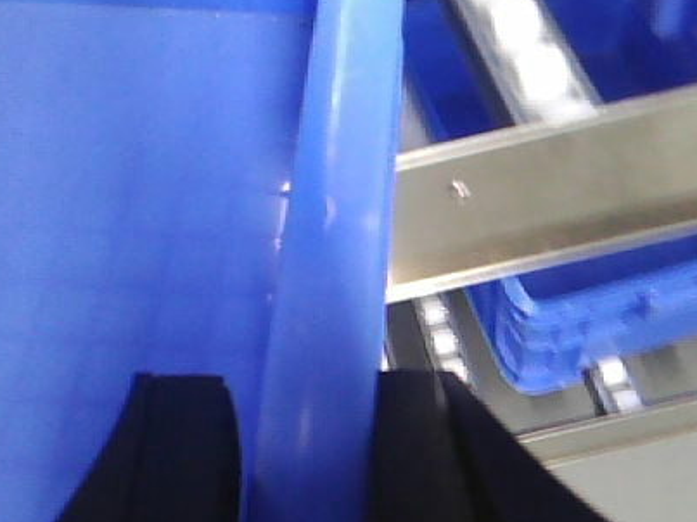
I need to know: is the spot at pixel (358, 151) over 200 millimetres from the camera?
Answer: No
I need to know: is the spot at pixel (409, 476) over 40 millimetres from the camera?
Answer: Yes
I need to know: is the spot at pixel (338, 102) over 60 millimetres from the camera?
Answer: Yes
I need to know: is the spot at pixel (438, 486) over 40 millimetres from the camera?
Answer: Yes
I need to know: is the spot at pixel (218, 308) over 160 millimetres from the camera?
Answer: Yes
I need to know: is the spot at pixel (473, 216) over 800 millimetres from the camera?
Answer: No
